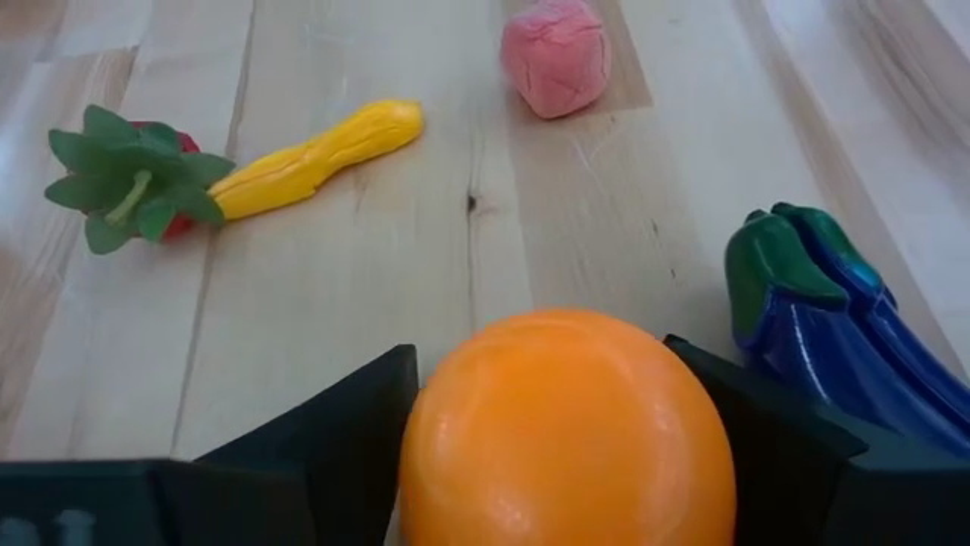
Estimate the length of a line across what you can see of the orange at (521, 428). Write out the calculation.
Actual size ≈ 4.6 cm
Edges: (406, 428), (722, 428)
Size in the image = 722 - 406 = 316 px
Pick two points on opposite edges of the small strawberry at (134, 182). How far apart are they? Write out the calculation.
Actual size ≈ 3.3 cm
Edges: (117, 248), (150, 123)
Size in the image = √((150 - 117)² + (248 - 123)²) = 129 px
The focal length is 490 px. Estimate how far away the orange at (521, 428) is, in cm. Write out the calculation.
Distance from the camera = focal length × actual size / size in the image = 490 × 4.6 / 316 = 7.1 cm
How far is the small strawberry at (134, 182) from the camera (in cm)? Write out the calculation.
Distance from the camera = focal length × actual size / size in the image = 490 × 3.3 / 129 = 12.5 cm
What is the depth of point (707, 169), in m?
0.118
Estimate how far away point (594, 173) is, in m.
0.122
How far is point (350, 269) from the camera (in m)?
0.120
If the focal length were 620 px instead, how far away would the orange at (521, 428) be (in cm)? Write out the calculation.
Distance from the camera = focal length × actual size / size in the image = 620 × 4.6 / 316 = 9.0 cm
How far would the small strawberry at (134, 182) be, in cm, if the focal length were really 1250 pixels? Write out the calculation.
Distance from the camera = focal length × actual size / size in the image = 1250 × 3.3 / 129 = 32.0 cm
